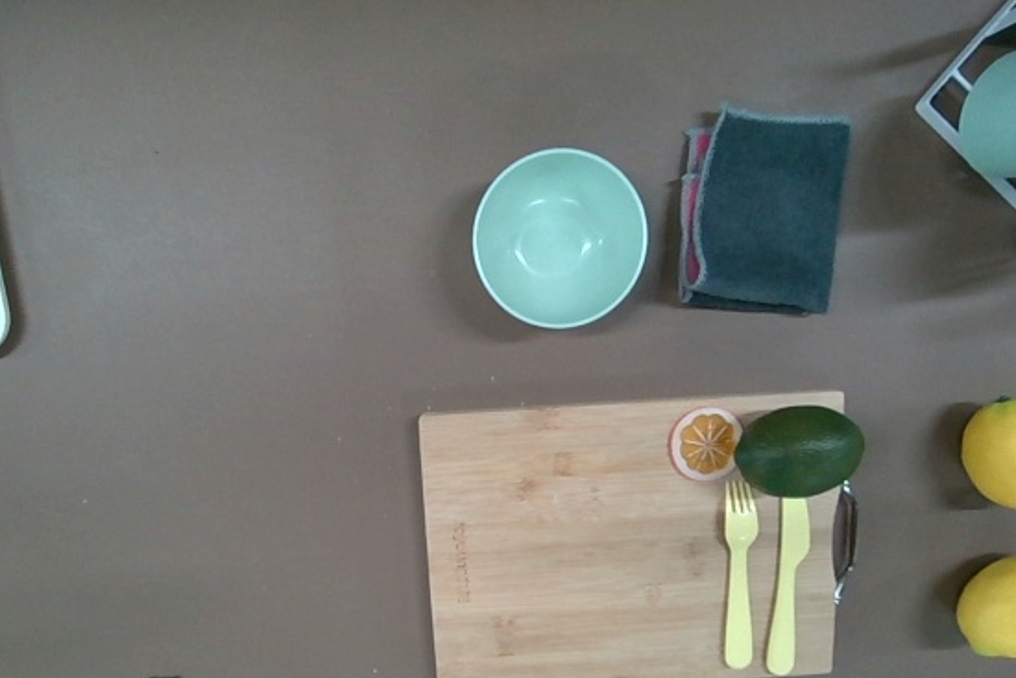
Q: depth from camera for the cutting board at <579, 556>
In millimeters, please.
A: Approx. 573 mm
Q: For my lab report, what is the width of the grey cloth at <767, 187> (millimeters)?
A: Approx. 114 mm
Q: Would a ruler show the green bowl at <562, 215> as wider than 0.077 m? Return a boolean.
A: True
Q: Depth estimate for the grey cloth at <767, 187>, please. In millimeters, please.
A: Approx. 515 mm
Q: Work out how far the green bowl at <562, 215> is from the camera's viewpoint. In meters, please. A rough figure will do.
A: Approx. 0.52 m
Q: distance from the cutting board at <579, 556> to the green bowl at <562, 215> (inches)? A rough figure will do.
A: Approx. 10 in
